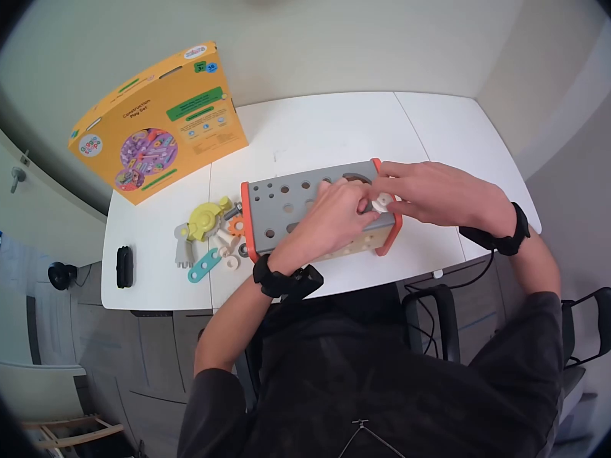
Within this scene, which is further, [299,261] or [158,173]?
[158,173]

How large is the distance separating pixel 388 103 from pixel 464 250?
1.723 feet

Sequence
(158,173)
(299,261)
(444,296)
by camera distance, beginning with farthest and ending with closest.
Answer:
1. (158,173)
2. (444,296)
3. (299,261)

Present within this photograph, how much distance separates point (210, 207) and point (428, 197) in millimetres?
458

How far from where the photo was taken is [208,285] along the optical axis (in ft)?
1.607

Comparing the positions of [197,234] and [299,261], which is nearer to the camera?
[299,261]

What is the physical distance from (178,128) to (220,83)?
5.70 inches

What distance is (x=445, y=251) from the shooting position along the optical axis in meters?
0.497

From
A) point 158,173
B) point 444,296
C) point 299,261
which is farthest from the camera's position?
point 158,173

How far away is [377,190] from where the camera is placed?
0.280 m

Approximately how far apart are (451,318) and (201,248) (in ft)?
1.980

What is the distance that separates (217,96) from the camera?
0.425 m

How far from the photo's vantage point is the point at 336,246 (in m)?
0.298

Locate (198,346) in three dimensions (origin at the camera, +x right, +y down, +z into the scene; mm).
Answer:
(-170, 186, 312)

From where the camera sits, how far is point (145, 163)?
1.572 ft

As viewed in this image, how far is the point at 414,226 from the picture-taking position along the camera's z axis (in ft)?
1.694

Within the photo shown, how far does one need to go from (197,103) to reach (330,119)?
1.272 ft

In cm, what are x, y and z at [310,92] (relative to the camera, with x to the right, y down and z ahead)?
(1.0, -37.3, 56.4)

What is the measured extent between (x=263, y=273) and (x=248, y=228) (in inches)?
3.76

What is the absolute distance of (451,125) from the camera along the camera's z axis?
631 mm

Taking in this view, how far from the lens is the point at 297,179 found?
39.1cm

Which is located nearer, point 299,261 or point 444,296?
point 299,261

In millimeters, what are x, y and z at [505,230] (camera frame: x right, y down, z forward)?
(227, 3, 195)
